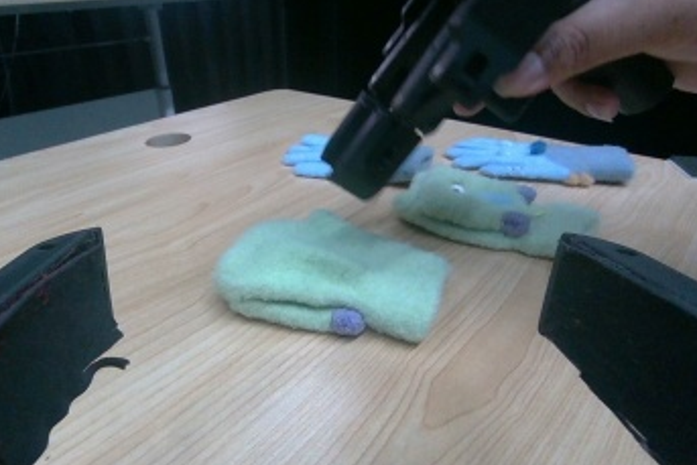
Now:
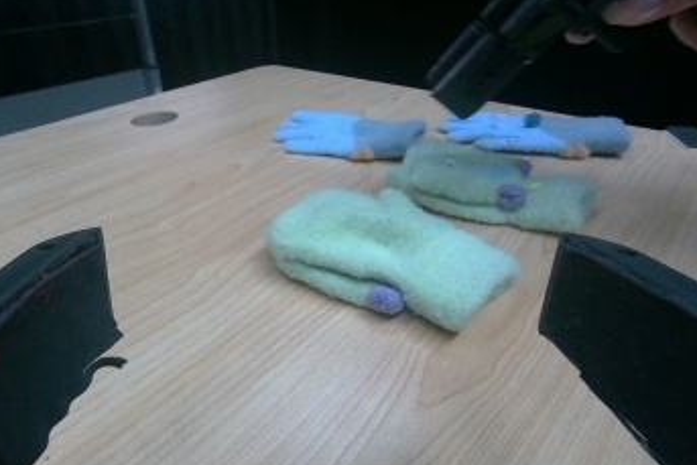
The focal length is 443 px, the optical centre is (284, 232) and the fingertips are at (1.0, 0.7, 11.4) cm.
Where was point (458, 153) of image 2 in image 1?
[464, 179]
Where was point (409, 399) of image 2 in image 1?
[414, 420]
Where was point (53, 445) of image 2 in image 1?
[68, 456]
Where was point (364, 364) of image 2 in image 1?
[370, 385]
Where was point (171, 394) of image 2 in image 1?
[183, 410]
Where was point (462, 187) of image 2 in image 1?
[467, 213]
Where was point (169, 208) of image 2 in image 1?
[182, 228]
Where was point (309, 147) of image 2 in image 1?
[319, 170]
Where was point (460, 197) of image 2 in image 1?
[465, 223]
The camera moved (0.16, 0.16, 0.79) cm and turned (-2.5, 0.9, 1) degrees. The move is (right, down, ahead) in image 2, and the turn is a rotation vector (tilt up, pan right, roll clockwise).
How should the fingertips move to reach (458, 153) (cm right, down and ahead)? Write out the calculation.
In image 1: (464, 179)
Lens distortion: small
With the camera's turn undone = (464, 179) rotated by (2.5, -0.9, -1) degrees = (456, 157)
Parallax in y = 157 - 153 = 4 px, too small to triangulate
Depth ≈ 28.5 cm
Right of the camera = (x - centre x) · depth / focal length = (458 - 284) · 28.5 / 443 = 11.2 cm
Down from the camera = (y - centre y) · depth / focal length = (153 - 232) · 28.5 / 443 = -5.1 cm
From the fingertips = (right, down, depth) - fingertips = (11.2, -5.1, 28.5) - (1.0, 0.7, 11.4) = (10.2, -5.8, 17.1) cm
Would the fingertips close on that exact spot? no
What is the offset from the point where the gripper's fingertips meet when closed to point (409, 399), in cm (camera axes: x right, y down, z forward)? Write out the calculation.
In image 1: (414, 420)
Lens distortion: small
With the camera's turn undone = (414, 420) rotated by (2.5, -0.9, -1) degrees = (407, 395)
Parallax in y = 395 - 399 = -4 px, too small to triangulate
Depth ≈ 16.5 cm
Right of the camera = (x - centre x) · depth / focal length = (409 - 284) · 16.5 / 443 = 4.7 cm
Down from the camera = (y - centre y) · depth / focal length = (399 - 232) · 16.5 / 443 = 6.2 cm
From the fingertips = (right, down, depth) - fingertips = (4.7, 6.2, 16.5) - (1.0, 0.7, 11.4) = (3.7, 5.5, 5.1) cm
Would the fingertips close on that exact spot? no
